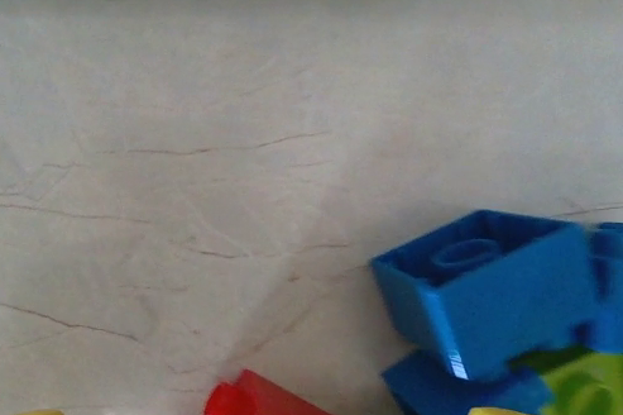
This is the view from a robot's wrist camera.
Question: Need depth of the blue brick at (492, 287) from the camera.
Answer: Close to 9.0 centimeters.

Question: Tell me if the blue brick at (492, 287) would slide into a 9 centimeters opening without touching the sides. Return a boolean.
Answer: True

